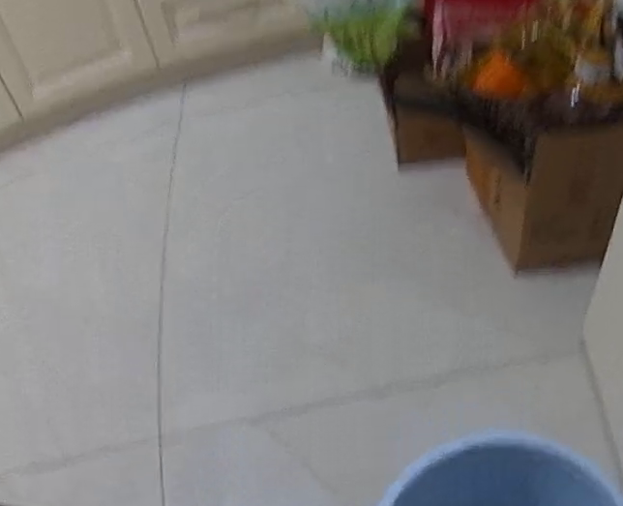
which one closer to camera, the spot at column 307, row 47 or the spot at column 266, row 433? spot at column 266, row 433
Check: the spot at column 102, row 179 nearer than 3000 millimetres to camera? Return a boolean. true
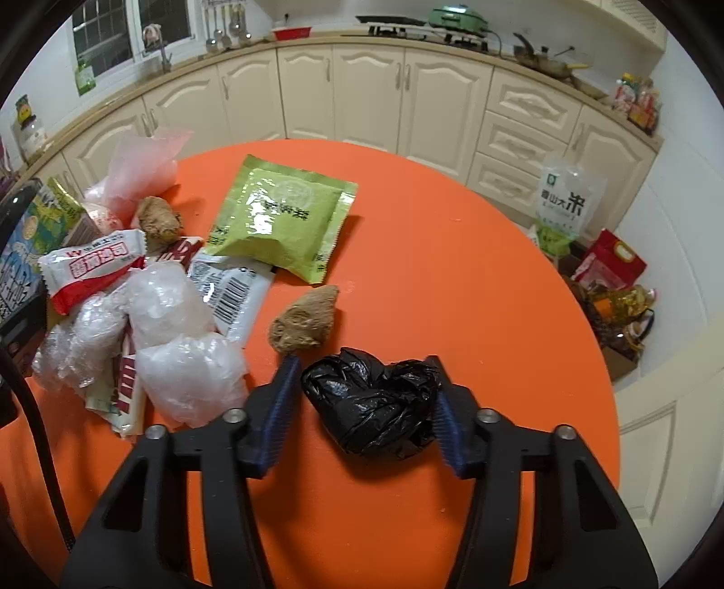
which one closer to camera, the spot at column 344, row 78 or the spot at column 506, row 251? spot at column 506, row 251
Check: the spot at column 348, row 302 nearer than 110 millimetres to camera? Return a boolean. false
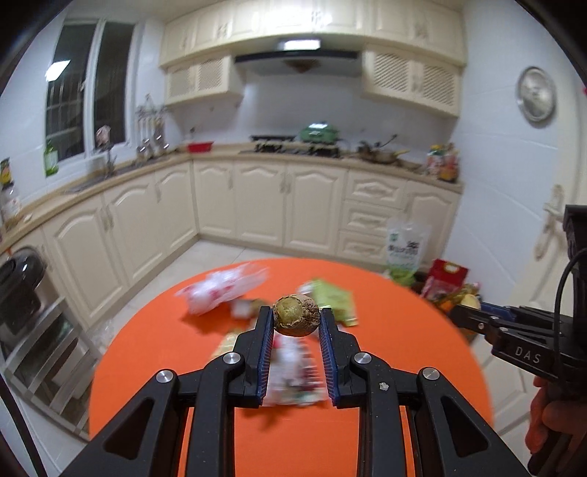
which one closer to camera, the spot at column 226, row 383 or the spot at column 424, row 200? spot at column 226, row 383
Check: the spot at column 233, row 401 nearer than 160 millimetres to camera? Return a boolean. true
